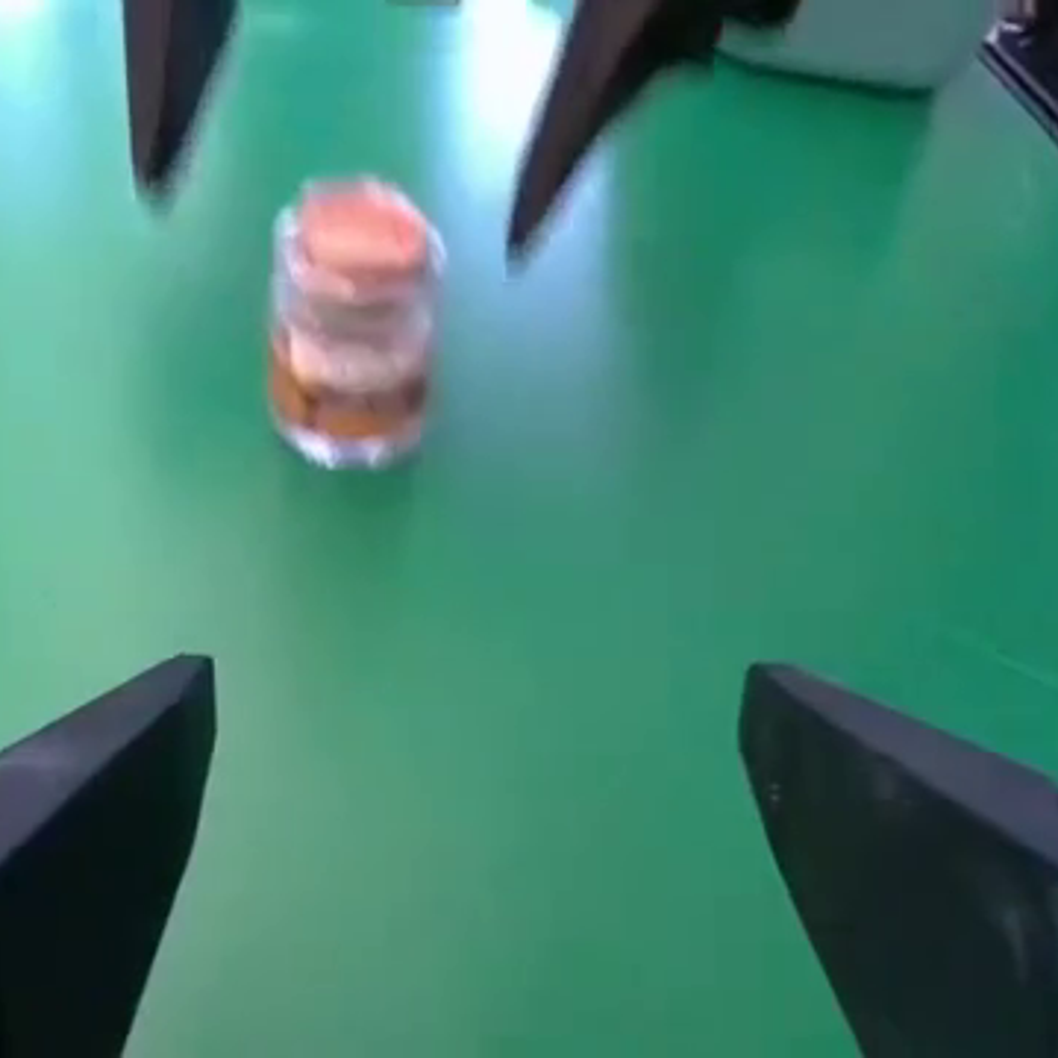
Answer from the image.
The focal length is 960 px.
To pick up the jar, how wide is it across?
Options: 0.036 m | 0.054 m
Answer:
0.036 m
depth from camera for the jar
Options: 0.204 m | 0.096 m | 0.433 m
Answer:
0.204 m
